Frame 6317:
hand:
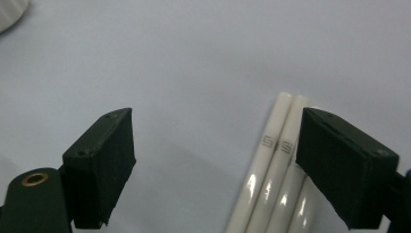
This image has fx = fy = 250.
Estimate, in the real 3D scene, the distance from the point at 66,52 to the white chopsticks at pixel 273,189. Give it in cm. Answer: 14.4 cm
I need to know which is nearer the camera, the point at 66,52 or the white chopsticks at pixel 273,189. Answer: The white chopsticks at pixel 273,189
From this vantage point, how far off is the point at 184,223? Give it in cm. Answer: 10.6 cm
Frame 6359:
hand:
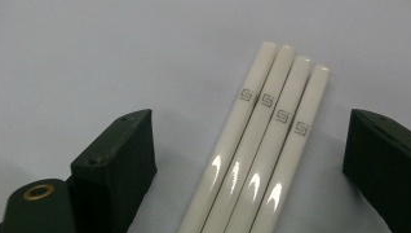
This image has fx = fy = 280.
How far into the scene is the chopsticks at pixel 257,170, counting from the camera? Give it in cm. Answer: 9.6 cm
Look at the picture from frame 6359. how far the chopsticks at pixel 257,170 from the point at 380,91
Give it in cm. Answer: 6.6 cm
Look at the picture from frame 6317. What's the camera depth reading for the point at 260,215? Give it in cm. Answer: 10.2 cm
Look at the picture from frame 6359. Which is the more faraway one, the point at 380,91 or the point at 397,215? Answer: The point at 380,91
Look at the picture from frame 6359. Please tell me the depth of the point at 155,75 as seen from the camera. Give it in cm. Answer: 12.5 cm
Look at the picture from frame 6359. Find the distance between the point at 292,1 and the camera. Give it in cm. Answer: 14.0 cm
